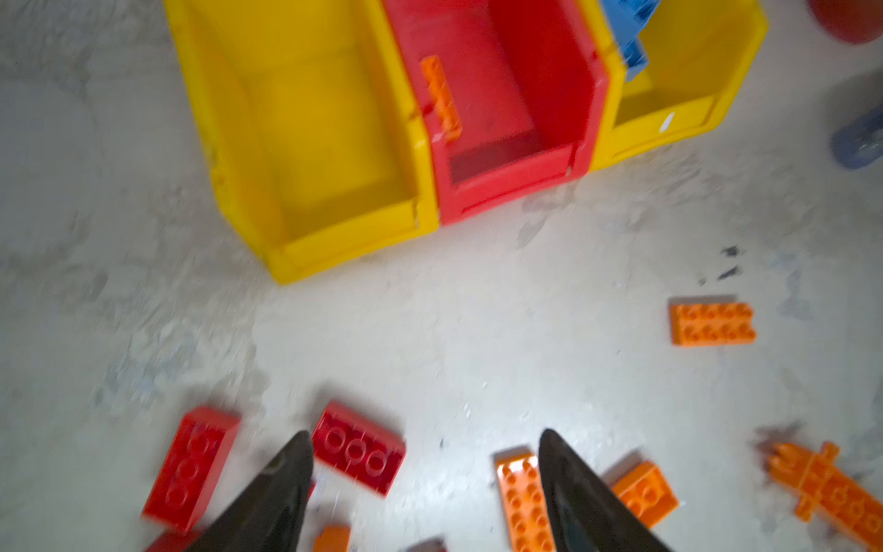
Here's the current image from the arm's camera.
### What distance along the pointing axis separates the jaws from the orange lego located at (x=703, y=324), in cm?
14.2 cm

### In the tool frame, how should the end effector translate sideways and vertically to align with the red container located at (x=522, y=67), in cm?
Right 8.5 cm, up 11.0 cm

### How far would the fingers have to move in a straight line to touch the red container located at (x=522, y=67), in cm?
27.1 cm

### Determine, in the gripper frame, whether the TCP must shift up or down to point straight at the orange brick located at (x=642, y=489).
Down

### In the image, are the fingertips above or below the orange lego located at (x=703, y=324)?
Below

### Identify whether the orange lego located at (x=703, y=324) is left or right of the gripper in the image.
Right

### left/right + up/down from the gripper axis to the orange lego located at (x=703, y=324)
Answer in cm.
Right 23.3 cm, down 6.6 cm

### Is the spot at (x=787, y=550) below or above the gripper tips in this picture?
Below

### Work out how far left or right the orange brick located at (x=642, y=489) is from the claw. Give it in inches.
Right 6.6 in

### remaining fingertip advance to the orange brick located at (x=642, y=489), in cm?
7.5 cm

